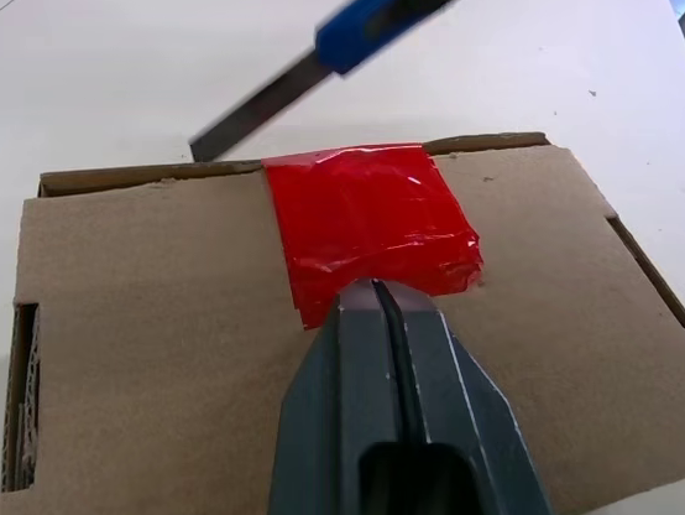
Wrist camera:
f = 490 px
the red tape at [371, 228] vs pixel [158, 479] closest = pixel [158, 479]
